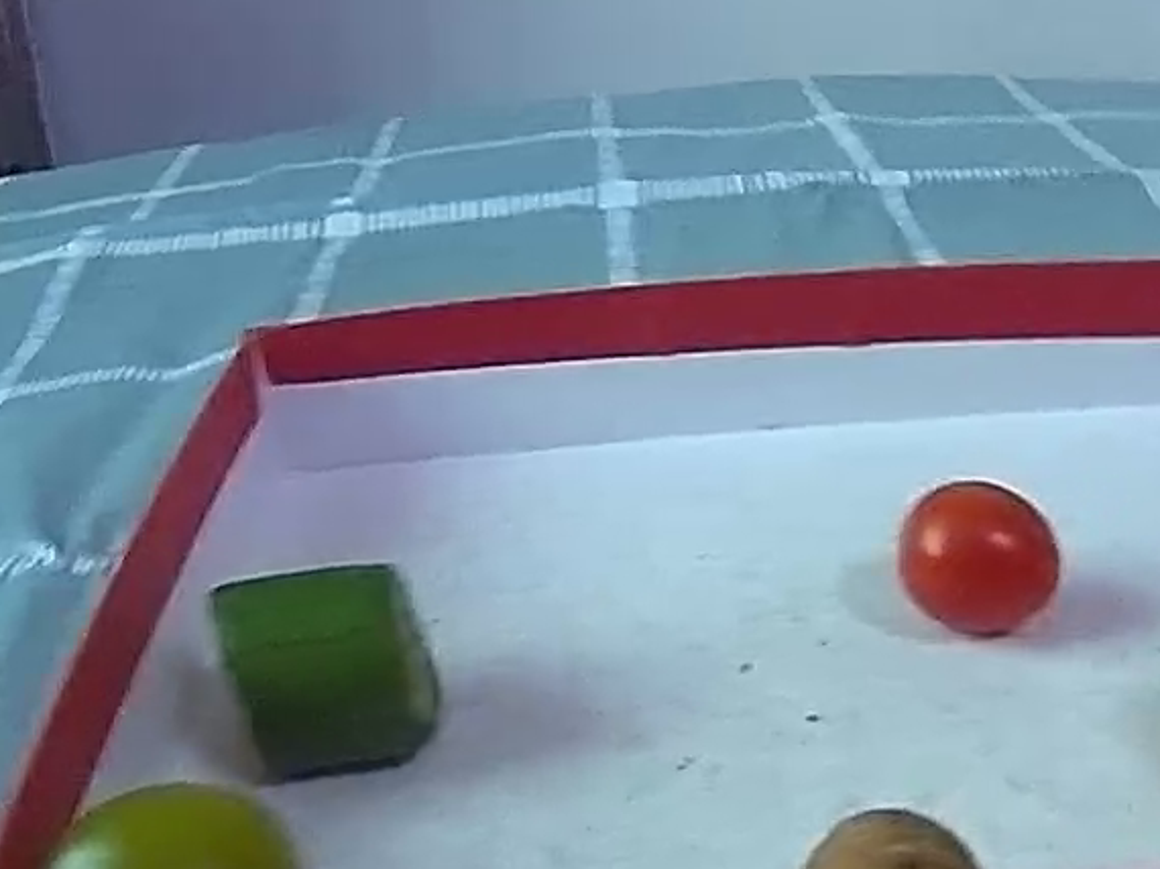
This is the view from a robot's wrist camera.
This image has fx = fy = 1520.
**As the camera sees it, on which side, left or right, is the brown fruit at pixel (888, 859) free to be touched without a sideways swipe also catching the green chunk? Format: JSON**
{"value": "right"}

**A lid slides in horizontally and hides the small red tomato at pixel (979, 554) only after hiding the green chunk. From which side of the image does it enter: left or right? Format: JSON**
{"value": "left"}

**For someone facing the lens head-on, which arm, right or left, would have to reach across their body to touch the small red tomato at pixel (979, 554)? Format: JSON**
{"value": "right"}

